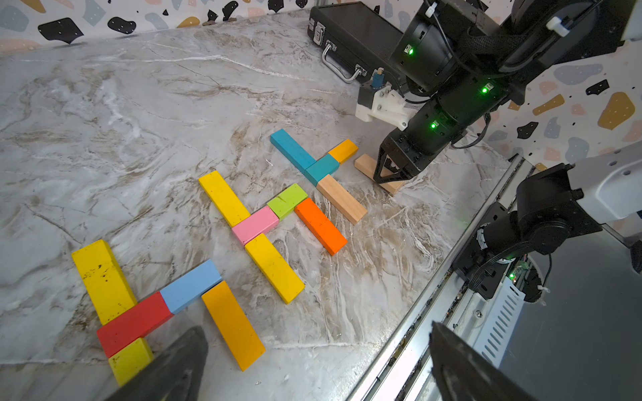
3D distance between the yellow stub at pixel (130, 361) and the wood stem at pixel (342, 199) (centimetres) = 31
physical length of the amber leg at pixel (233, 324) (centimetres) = 9
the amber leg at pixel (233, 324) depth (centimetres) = 25
